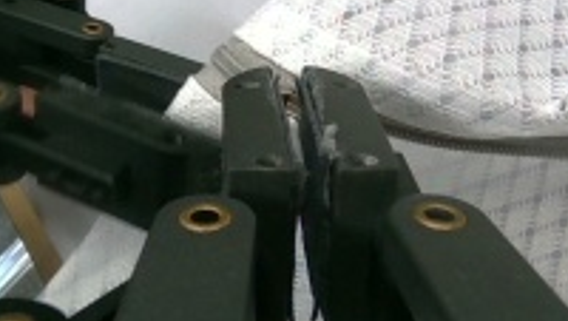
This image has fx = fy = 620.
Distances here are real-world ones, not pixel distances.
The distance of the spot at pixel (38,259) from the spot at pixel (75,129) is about 11 cm.
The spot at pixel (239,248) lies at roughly 7 cm from the camera.
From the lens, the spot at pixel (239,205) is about 7 cm away.
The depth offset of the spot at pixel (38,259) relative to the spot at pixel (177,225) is 14 cm.
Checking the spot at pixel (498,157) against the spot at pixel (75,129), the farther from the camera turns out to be the spot at pixel (498,157).
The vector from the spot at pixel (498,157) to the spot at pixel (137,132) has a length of 9 cm.
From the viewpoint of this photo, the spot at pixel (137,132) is 11 cm away.
